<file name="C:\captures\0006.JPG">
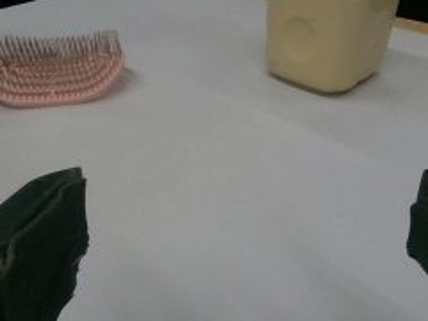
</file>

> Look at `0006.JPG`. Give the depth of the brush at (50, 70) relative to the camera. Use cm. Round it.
33 centimetres
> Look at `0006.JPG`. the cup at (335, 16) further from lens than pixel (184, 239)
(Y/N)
Y
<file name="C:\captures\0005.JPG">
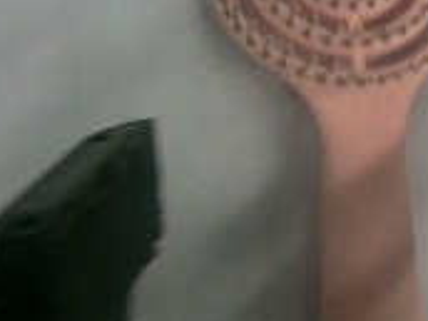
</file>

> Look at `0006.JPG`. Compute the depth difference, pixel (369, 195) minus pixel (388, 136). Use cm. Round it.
-4 centimetres
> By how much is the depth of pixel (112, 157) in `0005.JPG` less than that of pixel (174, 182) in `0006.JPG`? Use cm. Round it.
15 centimetres
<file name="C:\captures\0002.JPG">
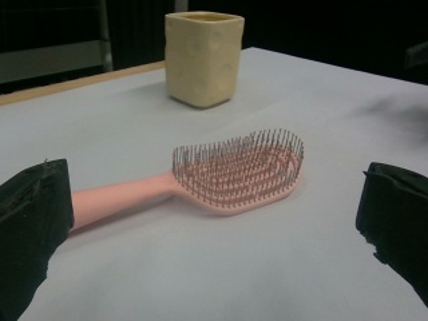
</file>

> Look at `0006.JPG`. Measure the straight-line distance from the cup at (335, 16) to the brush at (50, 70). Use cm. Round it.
23 centimetres
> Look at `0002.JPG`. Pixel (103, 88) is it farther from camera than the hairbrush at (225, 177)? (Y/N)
Y
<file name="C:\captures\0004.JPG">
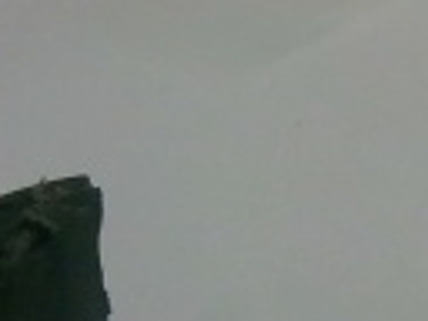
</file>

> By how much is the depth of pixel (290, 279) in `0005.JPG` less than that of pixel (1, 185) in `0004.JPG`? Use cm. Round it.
10 centimetres
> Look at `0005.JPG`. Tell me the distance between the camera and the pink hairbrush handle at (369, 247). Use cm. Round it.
13 centimetres
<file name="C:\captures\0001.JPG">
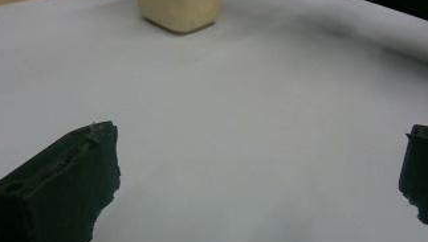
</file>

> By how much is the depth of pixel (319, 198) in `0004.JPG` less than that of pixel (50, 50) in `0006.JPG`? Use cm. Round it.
11 centimetres
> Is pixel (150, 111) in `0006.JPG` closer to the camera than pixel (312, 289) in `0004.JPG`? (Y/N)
N
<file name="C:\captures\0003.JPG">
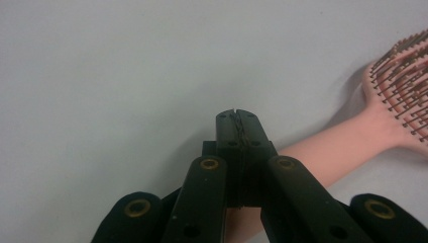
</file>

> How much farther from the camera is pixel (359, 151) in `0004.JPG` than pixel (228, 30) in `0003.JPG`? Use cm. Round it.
9 centimetres
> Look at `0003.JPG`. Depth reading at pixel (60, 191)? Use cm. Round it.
12 centimetres
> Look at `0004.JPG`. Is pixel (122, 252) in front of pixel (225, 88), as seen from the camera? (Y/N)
Y
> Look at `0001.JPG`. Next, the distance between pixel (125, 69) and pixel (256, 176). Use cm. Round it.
16 centimetres
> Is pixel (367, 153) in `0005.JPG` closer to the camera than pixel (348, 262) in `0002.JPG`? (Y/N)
Y
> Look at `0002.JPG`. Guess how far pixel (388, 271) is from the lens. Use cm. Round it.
20 centimetres
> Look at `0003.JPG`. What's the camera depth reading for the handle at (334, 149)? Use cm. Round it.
9 centimetres
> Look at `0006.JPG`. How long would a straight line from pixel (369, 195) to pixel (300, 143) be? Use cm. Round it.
6 centimetres
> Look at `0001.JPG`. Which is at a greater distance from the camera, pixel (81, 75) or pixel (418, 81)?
Pixel (418, 81)
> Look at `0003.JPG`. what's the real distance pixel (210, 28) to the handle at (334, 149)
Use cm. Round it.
12 centimetres
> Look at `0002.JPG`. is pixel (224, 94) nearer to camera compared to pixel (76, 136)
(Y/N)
N
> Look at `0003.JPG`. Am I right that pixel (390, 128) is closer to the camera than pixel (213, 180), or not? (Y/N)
N
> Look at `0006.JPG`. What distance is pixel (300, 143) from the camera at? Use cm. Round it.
26 centimetres
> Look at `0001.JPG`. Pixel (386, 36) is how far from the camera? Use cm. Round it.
41 centimetres
